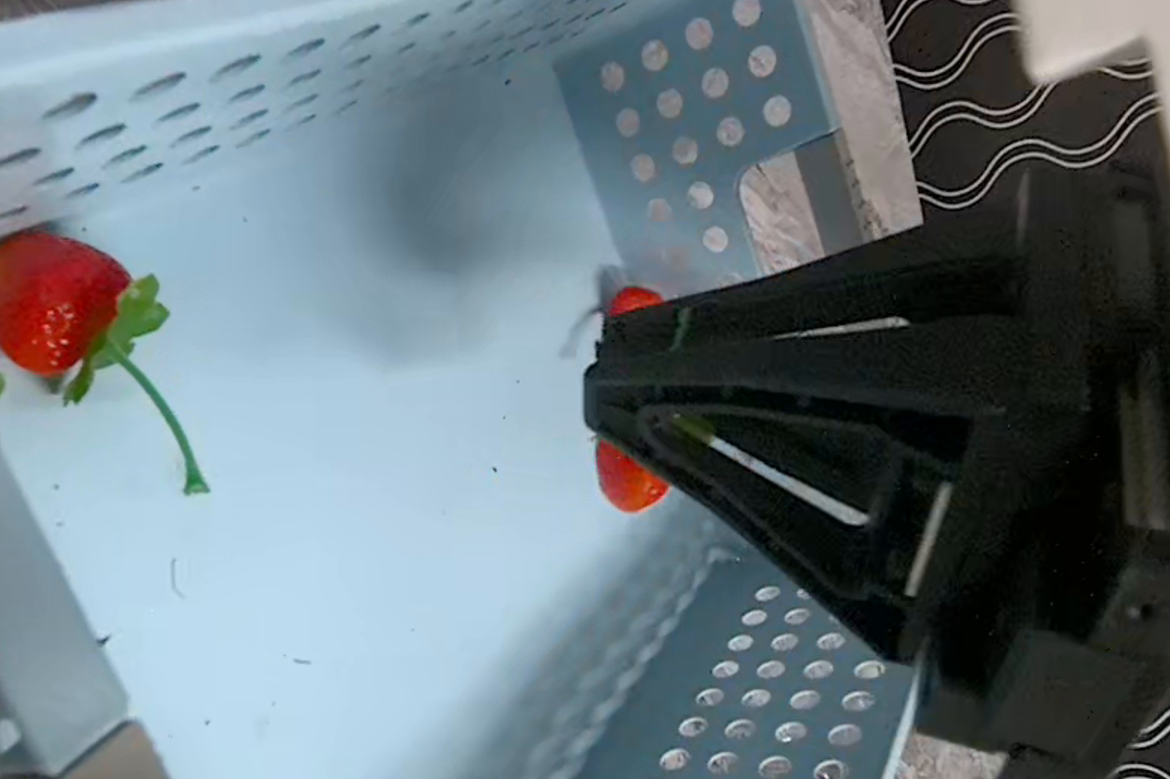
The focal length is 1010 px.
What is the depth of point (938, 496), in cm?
17.8
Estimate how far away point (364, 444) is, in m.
0.252
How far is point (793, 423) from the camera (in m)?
0.193
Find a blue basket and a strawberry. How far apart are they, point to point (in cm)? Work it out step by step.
Blue basket: pixel (390, 748), depth: about 24.5 cm
Strawberry: pixel (60, 304), depth: about 18.0 cm
Difference across the image: about 10.3 cm
Depth difference = 24.5 - 18.0 = 6.5 cm
Total distance = sqrt(difference across the image^2 + depth difference^2) = sqrt(10.3^2 + 6.5^2) = 12.2 cm
